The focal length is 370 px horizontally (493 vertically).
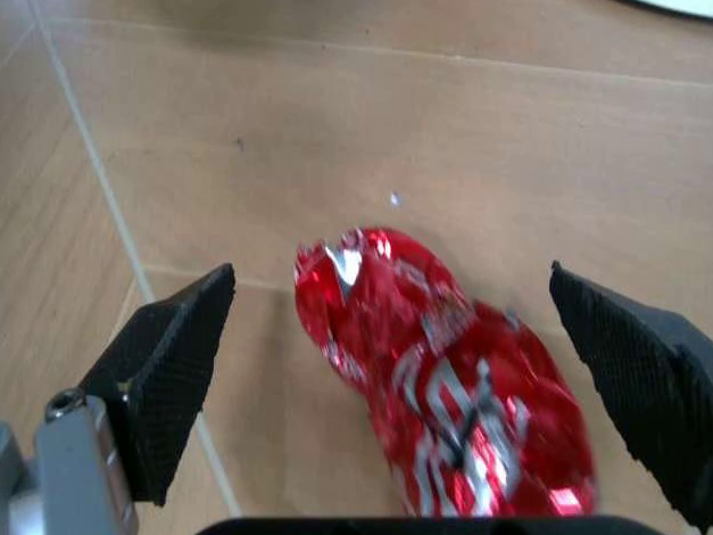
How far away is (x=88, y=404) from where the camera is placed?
0.224 ft

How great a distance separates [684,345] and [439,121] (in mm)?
175

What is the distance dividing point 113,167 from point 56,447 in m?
0.197

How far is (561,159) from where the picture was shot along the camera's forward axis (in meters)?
0.221

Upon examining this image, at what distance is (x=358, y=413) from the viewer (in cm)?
16.7

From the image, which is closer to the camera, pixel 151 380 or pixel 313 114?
pixel 151 380

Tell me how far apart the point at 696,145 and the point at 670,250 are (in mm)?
70

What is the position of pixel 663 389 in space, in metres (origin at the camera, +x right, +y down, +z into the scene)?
(0.065, 0.019, 0.078)

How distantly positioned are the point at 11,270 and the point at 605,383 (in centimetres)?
26.7

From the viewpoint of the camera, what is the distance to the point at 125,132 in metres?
0.230

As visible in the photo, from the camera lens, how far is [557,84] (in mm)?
245

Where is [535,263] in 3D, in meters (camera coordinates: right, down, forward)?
(0.093, -0.002, 0.194)

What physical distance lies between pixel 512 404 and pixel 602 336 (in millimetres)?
29

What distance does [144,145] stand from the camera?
0.226 metres

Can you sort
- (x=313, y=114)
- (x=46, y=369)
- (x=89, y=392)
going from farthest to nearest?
(x=313, y=114) > (x=46, y=369) > (x=89, y=392)

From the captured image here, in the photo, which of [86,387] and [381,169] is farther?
[381,169]

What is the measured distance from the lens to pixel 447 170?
0.714 feet

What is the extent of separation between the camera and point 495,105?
0.779 feet

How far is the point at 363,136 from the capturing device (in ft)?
0.744

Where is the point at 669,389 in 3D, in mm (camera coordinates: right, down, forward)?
(65, 19, 77)

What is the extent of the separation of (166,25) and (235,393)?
221 millimetres

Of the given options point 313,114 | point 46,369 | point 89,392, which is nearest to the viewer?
point 89,392

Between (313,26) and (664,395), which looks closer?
(664,395)
